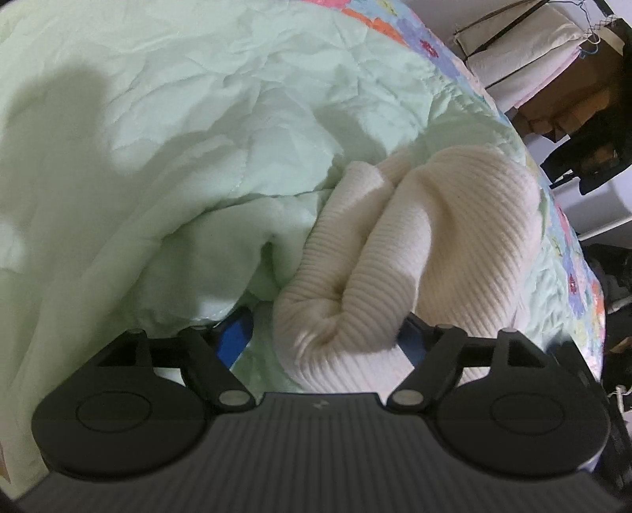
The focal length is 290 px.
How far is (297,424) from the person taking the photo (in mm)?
53

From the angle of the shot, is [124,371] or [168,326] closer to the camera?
[124,371]

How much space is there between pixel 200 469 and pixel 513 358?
0.093 meters

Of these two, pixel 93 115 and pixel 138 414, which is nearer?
pixel 138 414

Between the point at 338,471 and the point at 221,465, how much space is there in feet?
0.070

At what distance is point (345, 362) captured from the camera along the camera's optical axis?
125 mm

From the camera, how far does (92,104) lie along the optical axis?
0.137m

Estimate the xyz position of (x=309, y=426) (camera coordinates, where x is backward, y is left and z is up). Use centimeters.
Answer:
(-5.3, 0.2, -3.6)

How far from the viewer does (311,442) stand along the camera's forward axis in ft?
0.159

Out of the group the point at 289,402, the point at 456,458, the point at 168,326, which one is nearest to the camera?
the point at 456,458

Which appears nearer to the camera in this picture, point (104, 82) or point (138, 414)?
point (138, 414)

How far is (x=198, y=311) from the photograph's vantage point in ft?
0.416

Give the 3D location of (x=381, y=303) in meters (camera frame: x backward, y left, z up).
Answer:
(-0.129, -0.027, -0.023)

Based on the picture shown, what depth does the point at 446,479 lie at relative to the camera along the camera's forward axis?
1.46 inches

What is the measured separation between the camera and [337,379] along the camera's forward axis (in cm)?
12.5

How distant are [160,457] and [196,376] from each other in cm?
3.0

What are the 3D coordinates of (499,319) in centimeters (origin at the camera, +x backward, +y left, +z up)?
(-12.2, -8.7, -3.3)

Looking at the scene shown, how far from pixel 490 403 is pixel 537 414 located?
0.043ft

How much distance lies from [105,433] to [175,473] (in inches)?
0.80

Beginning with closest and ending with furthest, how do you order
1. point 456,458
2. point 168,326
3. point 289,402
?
1. point 456,458
2. point 289,402
3. point 168,326

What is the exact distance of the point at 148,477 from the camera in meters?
0.036

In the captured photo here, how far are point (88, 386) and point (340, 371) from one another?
102 mm

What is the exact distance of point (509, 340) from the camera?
0.082 metres
